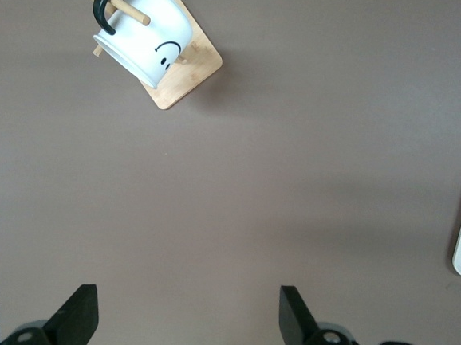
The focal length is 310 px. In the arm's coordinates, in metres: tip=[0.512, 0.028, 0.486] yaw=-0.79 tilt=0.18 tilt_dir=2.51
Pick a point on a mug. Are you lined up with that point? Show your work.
Mug: at (146, 50)
Going straight down, the gripper lands at: (244, 187)
Error right in the picture ≈ -0.091 m
Error up in the picture ≈ 0.194 m
Picture right, in the arm's axes = (cos(yaw), sin(yaw)) = (cos(-0.79), sin(-0.79)) = (0.704, -0.710)
Picture up, in the arm's axes = (-sin(yaw), cos(yaw)) = (0.710, 0.704)
Move = error right × picture right + error up × picture up = -0.091 × (0.704, -0.710) + 0.194 × (0.710, 0.704) = (0.074, 0.201) m
New position = tip + move = (0.512, 0.028) + (0.074, 0.201) = (0.586, 0.229) m
Length of the move = √(0.074² + 0.201²) = 0.214 m
Lined up (within 0.02 m)? 0.214 ≥ 0.02, so no
